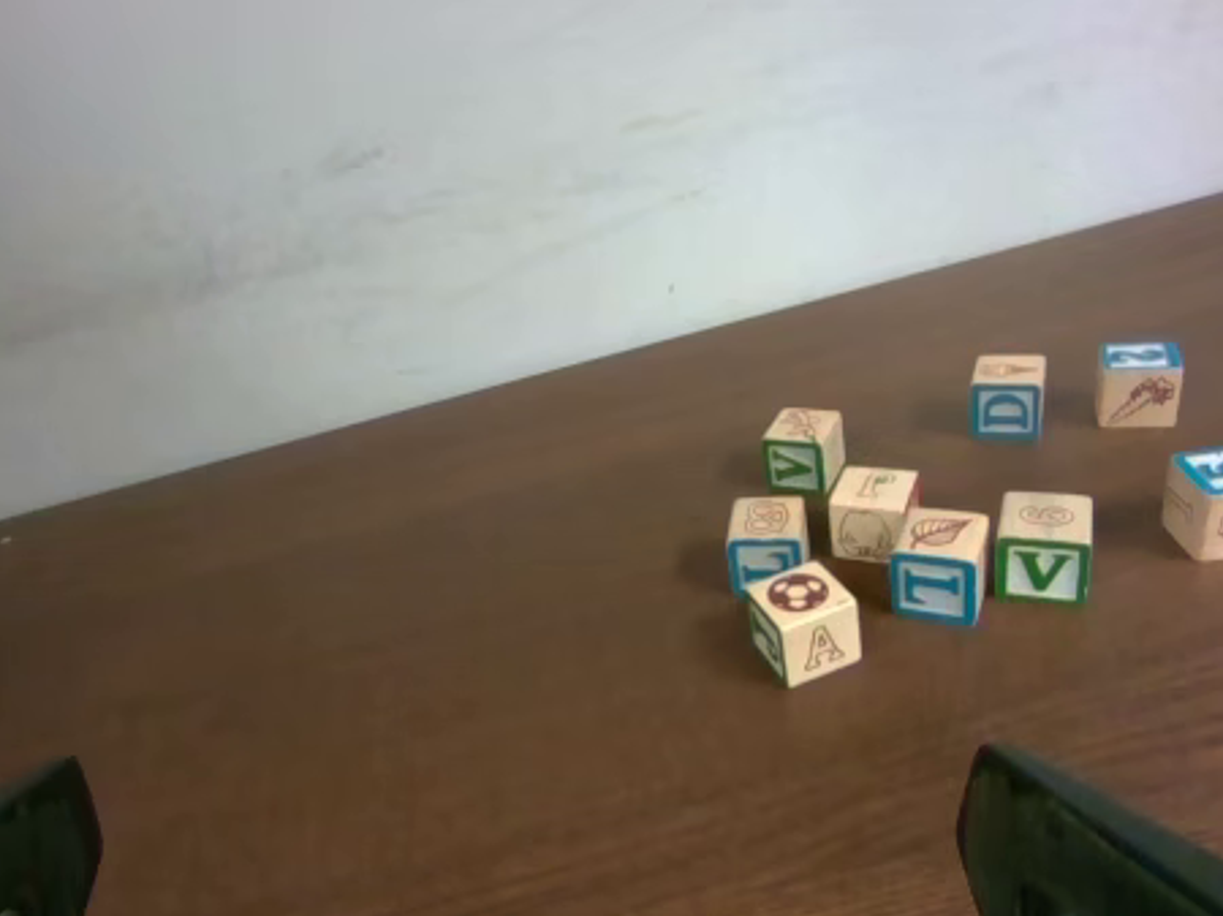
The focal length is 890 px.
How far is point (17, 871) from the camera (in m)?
0.079
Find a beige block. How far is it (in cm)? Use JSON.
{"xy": [800, 602], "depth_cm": 31.9}
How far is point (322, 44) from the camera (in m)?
0.524
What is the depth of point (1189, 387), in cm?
42.9
